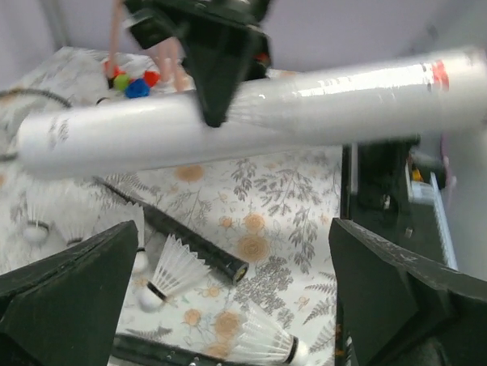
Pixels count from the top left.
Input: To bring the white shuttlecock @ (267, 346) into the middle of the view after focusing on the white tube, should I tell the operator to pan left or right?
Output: left
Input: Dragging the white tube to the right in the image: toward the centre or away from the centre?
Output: away from the centre
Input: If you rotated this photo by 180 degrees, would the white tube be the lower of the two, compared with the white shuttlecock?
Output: yes
